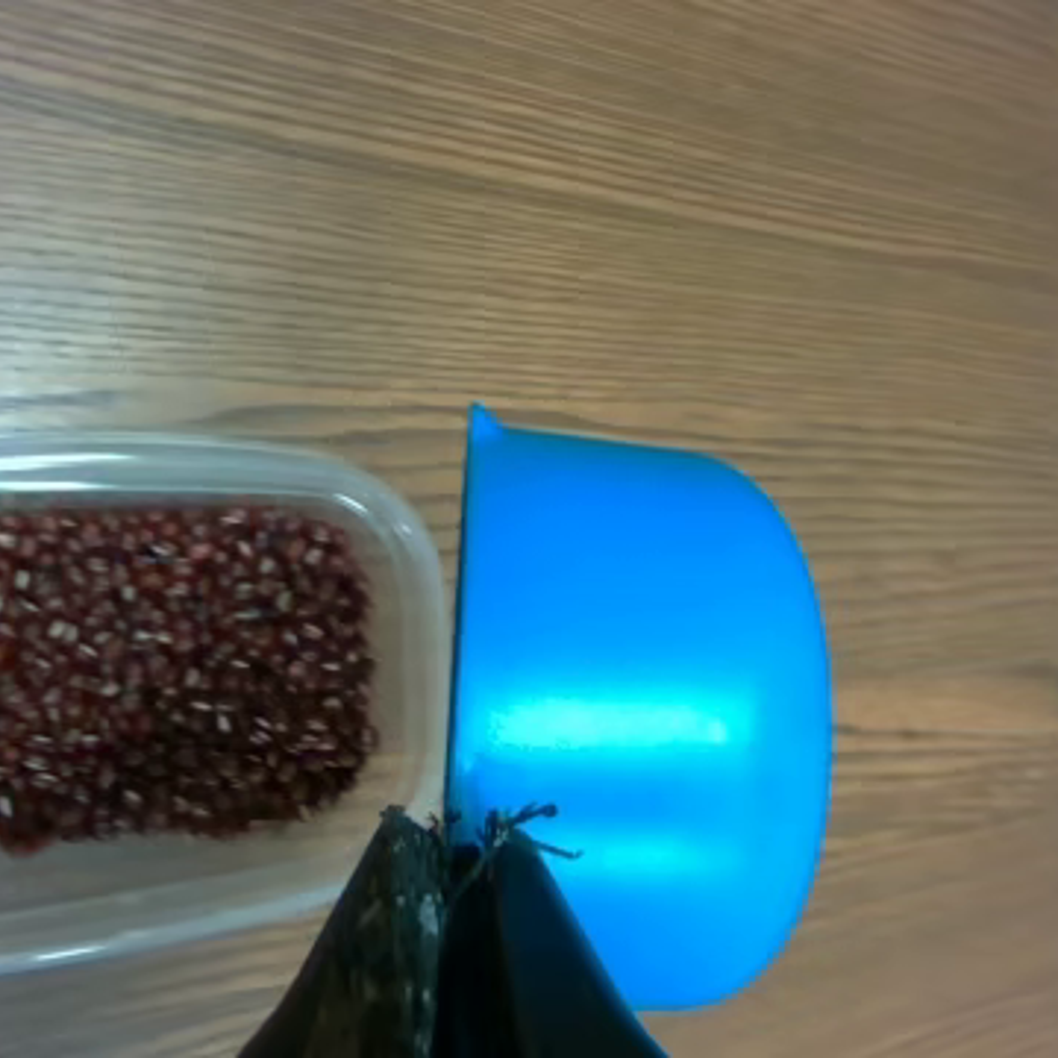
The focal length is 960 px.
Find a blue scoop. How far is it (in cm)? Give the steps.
Position in the image: (645, 665)
Endpoints: (455, 702), (831, 723)
Span in the image = sqrt((831 - 455)^2 + (723 - 702)^2) = 377 px
Physical span: about 4.4 cm
Depth = focal length * physical span / span in the image = 960 * 4.4 / 377 = 11.2 cm
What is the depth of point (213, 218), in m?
0.304
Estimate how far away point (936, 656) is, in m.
0.461
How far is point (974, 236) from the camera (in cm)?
48.2
